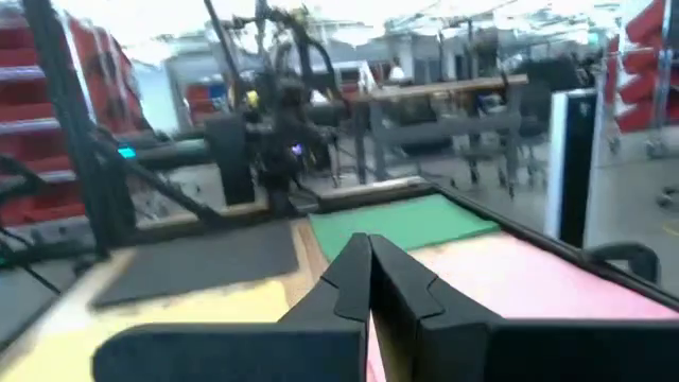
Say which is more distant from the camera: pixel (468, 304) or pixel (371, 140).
pixel (371, 140)
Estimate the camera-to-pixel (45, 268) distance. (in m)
0.69
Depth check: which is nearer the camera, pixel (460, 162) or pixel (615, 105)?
pixel (460, 162)
